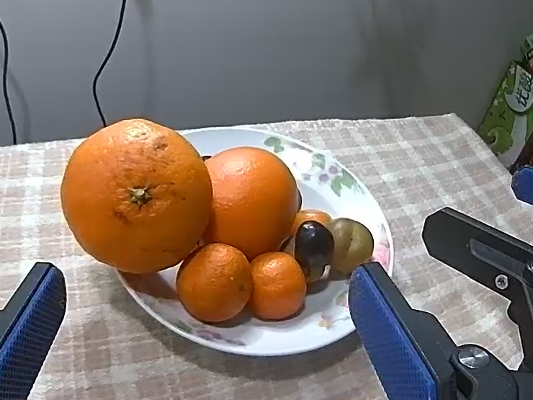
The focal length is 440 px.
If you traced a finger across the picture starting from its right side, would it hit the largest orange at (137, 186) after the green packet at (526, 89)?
yes

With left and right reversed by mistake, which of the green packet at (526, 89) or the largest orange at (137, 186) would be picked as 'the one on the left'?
the green packet

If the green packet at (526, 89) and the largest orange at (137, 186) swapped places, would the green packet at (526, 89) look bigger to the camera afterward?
yes

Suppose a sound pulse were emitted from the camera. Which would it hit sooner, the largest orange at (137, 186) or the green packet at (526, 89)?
the largest orange

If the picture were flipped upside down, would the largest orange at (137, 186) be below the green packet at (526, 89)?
no

